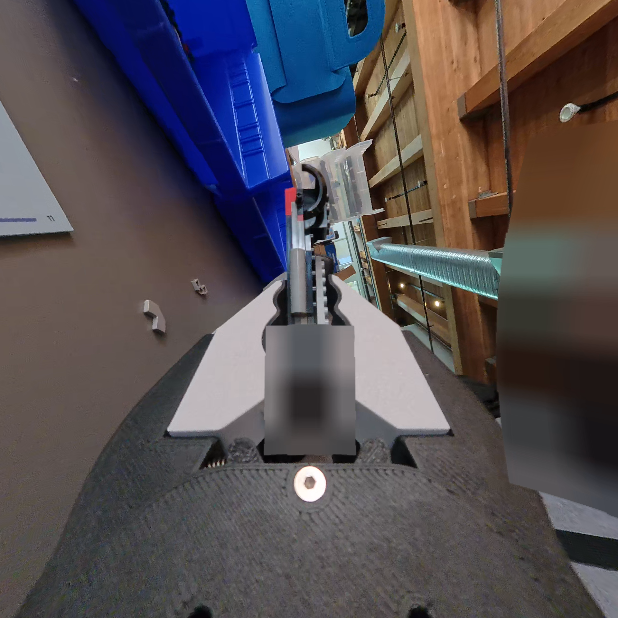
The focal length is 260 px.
Point column 220, row 67 or point column 12, row 543: which one is farther away from the camera?
point column 220, row 67

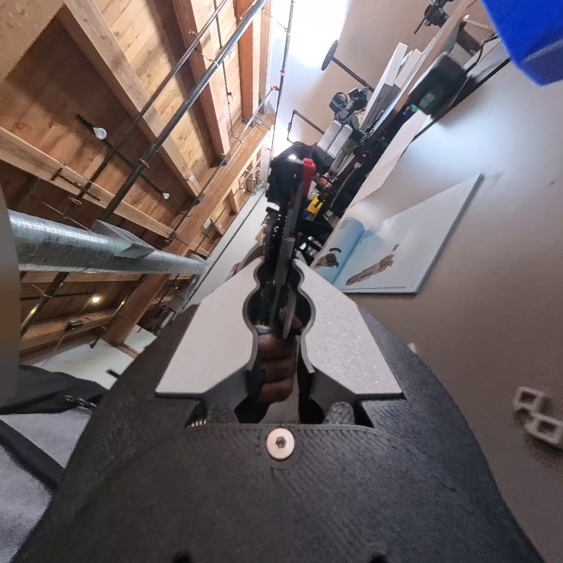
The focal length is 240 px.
Point column 98, row 223 or point column 388, row 159: which one is farther away from the camera?
point column 98, row 223

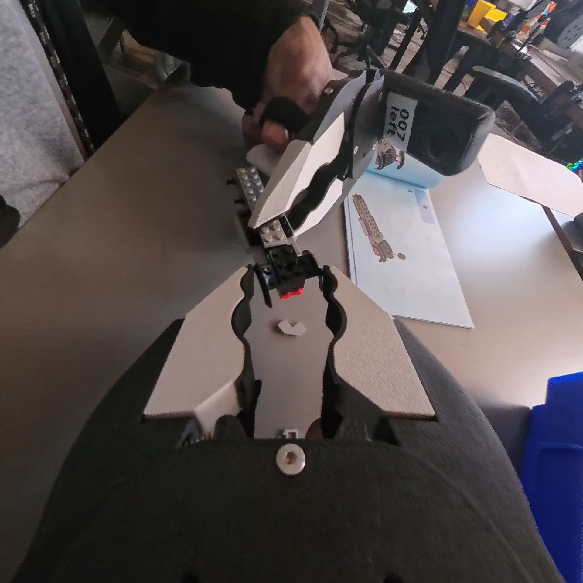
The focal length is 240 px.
Point column 131, row 559 or point column 340, row 166: which one is farther away from the camera?
point column 340, row 166

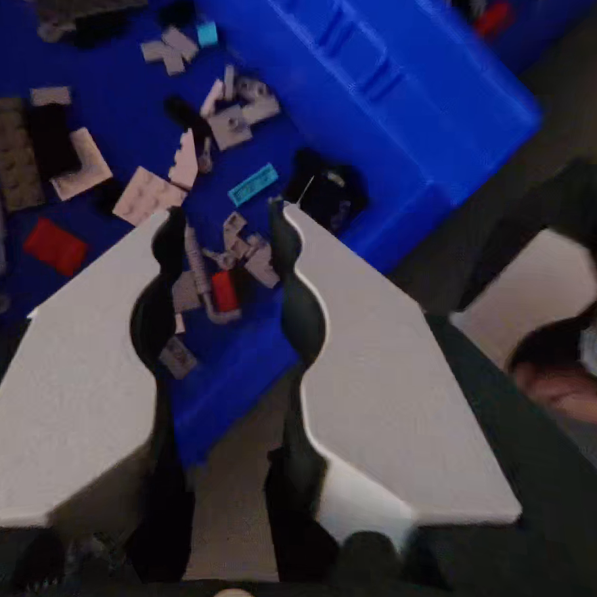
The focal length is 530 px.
Point column 474, row 17 or point column 326, row 588: which one is farther away from the camera?
point column 474, row 17

